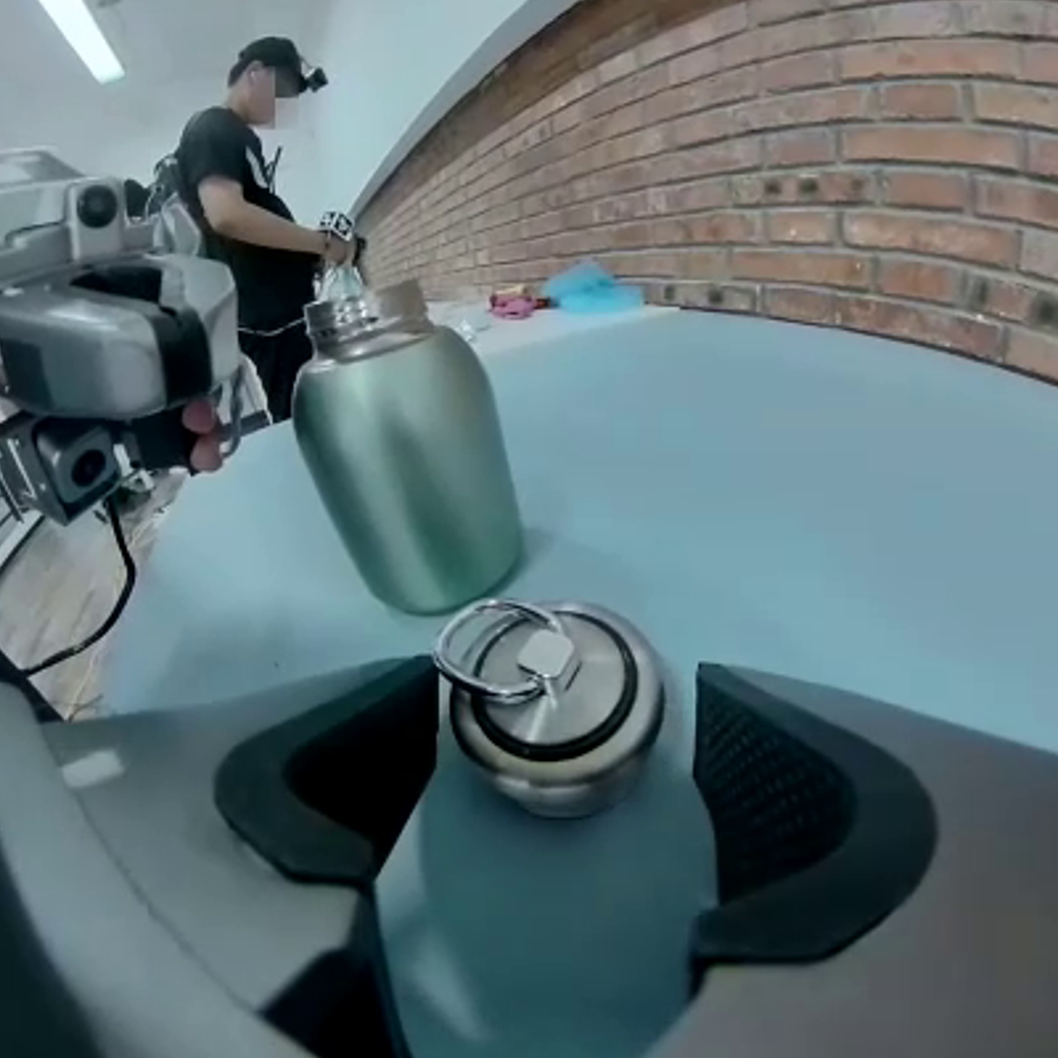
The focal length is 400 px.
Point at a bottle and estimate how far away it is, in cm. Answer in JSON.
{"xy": [398, 429], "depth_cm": 12.4}
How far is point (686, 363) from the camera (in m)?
0.410
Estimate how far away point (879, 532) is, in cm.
16.0
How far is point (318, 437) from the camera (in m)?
0.122
